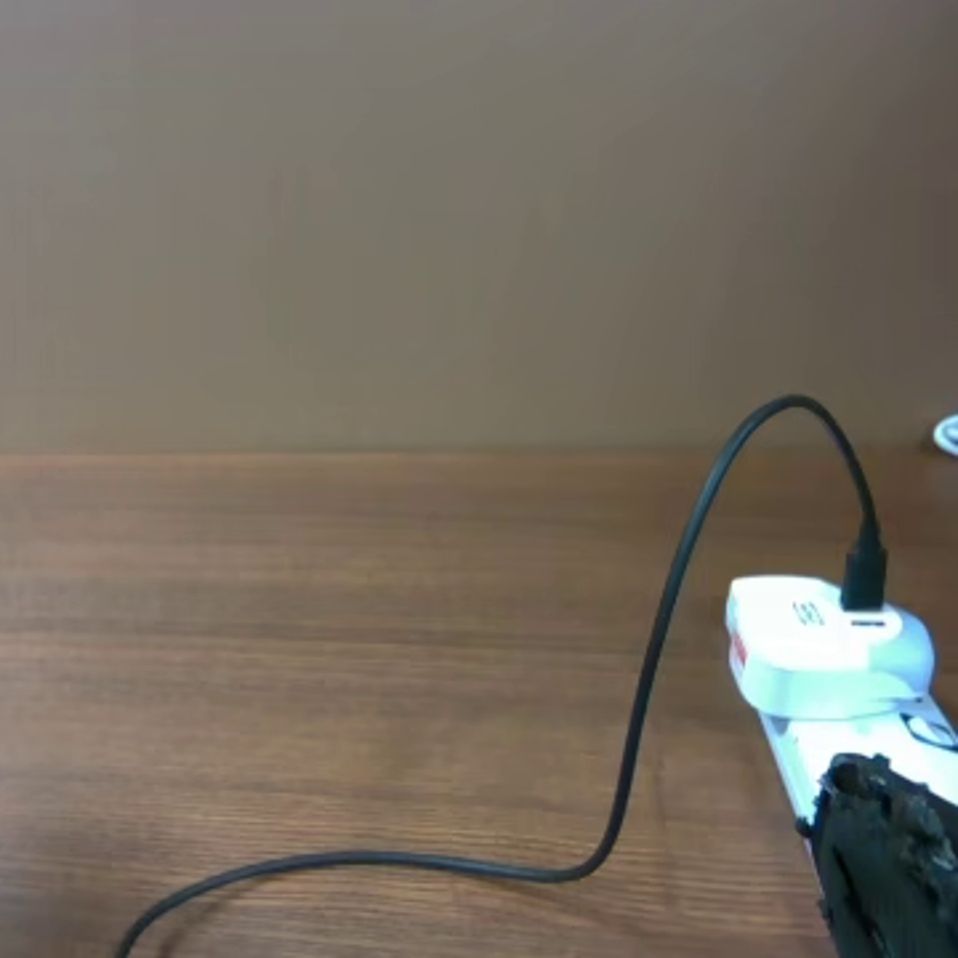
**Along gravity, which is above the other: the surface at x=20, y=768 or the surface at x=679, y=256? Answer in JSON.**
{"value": "surface at x=679, y=256"}

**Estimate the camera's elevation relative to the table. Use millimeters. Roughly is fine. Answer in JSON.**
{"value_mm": 259}

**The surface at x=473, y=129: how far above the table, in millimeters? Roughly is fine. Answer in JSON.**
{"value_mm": 222}

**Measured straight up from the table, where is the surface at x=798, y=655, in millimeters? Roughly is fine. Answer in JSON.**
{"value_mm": 52}

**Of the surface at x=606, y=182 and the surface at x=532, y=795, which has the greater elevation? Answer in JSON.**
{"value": "surface at x=606, y=182"}

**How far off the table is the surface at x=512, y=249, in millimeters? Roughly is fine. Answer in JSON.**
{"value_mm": 145}

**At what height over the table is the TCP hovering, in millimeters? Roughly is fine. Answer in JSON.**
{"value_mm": 187}

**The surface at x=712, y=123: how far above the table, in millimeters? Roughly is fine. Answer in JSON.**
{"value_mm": 220}

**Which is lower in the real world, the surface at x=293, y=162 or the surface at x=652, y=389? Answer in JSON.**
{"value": "surface at x=652, y=389"}

